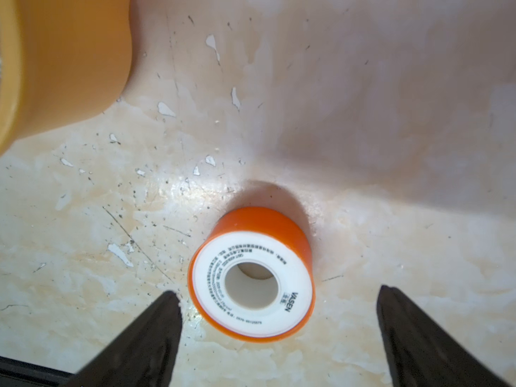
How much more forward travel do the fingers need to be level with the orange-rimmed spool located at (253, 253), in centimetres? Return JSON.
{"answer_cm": 3.5}
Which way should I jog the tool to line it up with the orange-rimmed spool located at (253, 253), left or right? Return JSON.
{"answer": "left"}
